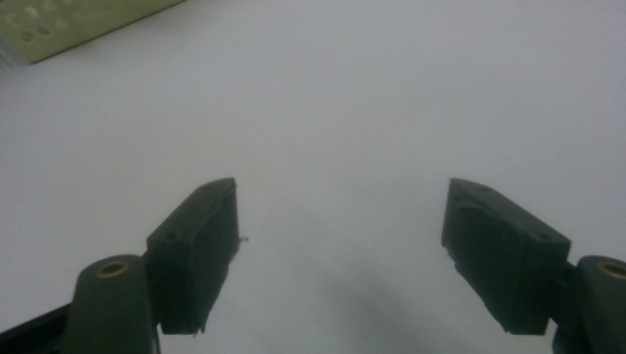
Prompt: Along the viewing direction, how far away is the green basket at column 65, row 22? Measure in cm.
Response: 29.3 cm

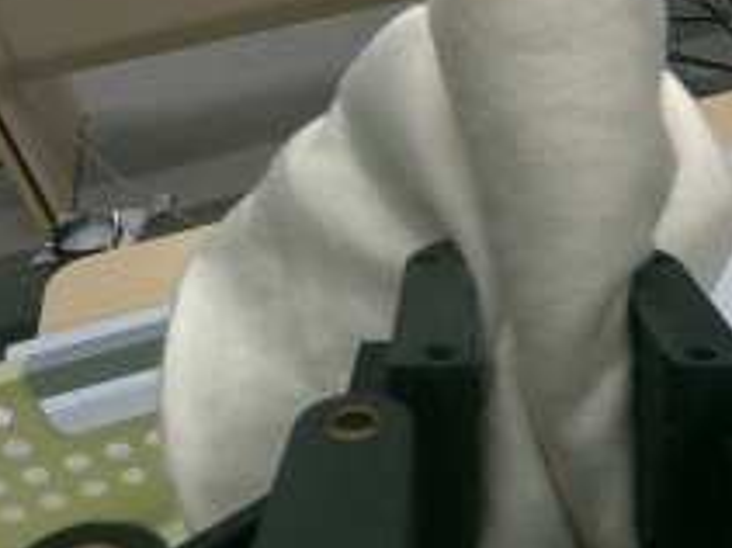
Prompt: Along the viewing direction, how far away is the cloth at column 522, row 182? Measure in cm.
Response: 8.6 cm

